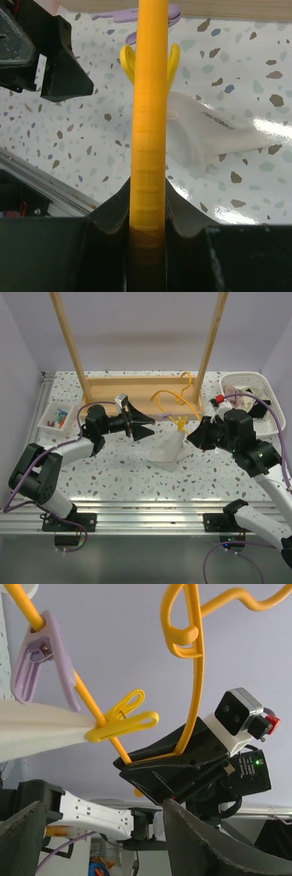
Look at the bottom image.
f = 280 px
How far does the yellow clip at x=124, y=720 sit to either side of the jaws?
Just about 1.1 cm to the right.
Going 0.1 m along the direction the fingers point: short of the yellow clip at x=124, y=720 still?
No.
